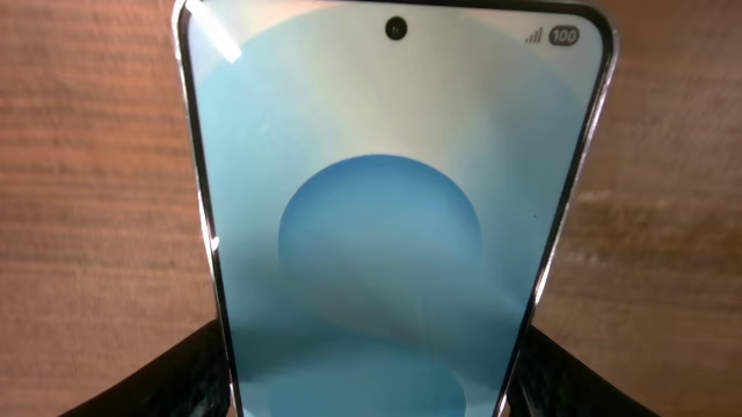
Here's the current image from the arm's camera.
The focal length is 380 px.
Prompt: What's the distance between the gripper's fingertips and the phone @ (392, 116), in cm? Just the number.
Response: 6.0

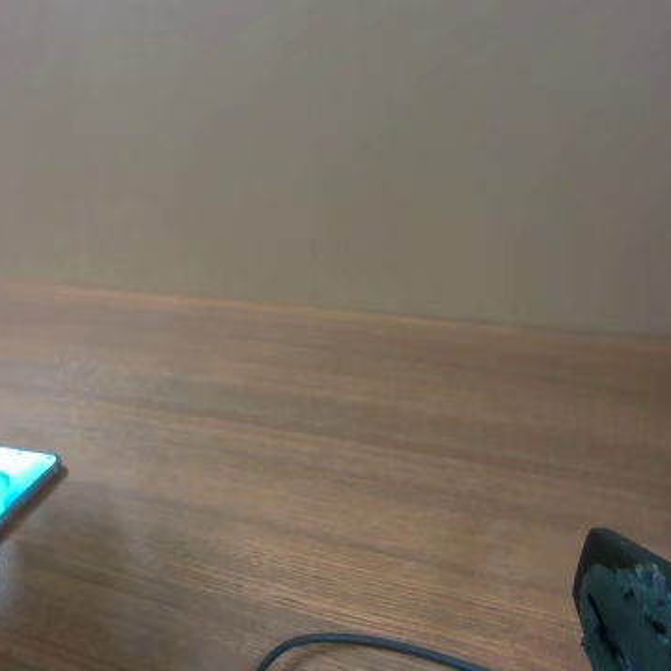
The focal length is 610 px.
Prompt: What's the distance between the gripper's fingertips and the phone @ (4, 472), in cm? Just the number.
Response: 37.0

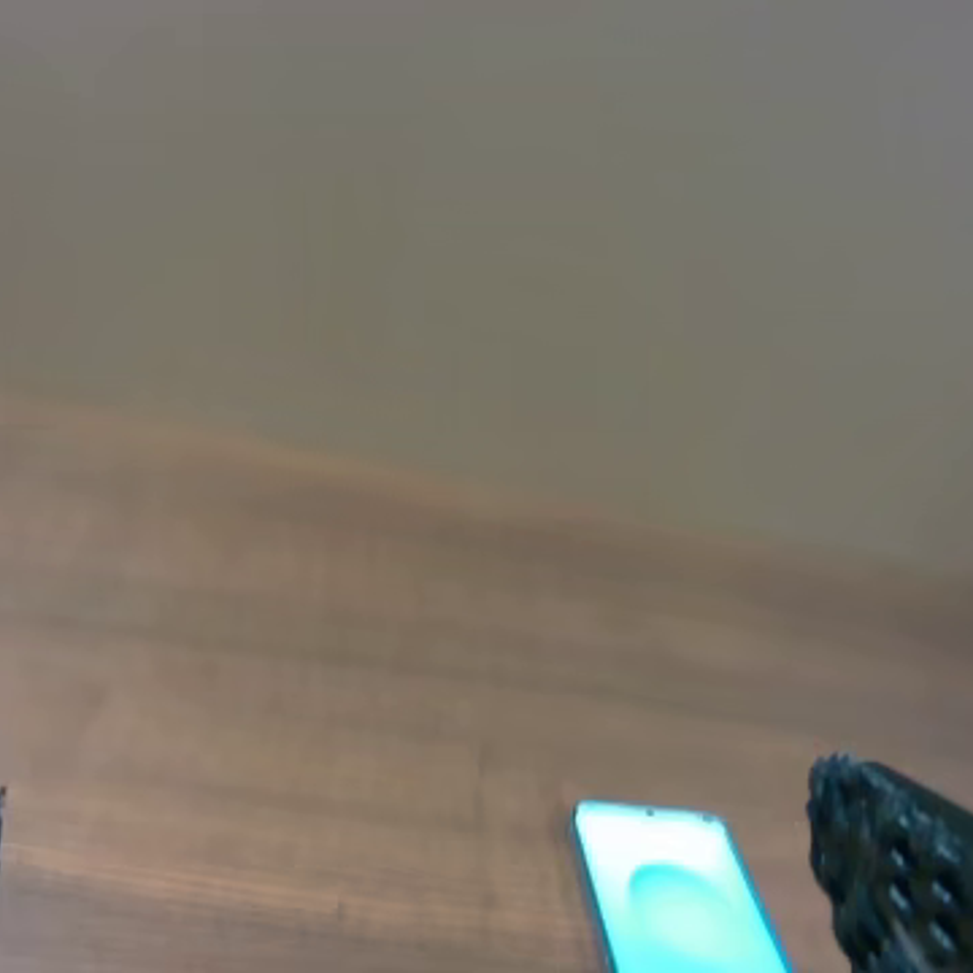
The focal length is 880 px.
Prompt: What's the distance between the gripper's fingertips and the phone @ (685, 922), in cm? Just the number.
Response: 27.5

